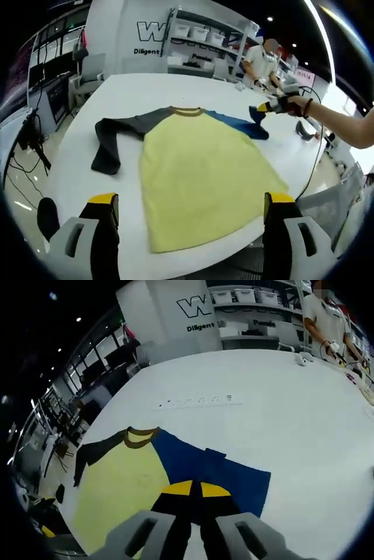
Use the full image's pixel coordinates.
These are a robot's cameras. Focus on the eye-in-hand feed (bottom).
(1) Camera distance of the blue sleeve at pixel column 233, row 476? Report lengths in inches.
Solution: 8 inches
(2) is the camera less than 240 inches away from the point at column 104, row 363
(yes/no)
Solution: yes
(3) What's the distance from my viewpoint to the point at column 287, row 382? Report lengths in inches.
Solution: 13 inches
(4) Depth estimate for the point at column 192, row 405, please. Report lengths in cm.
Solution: 37 centimetres
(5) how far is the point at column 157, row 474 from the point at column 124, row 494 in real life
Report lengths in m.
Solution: 0.10 metres
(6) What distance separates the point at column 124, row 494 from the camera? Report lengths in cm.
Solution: 21 centimetres
